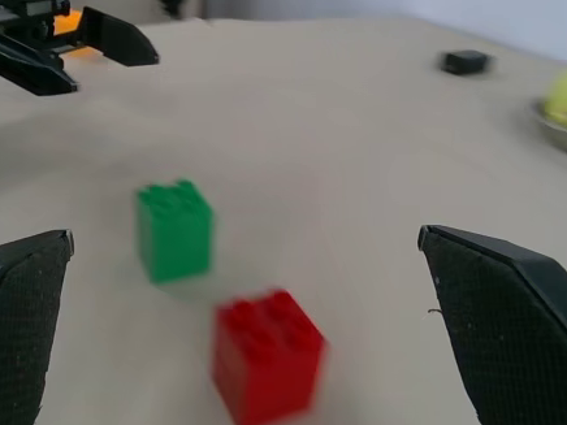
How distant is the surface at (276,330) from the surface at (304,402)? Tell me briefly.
Around 3.2 cm, point to point.
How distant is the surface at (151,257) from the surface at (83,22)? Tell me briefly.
Around 21.1 cm, point to point.
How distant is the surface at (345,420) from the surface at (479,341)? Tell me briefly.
Around 13.2 cm, point to point.
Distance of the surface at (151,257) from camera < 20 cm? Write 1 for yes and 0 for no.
0
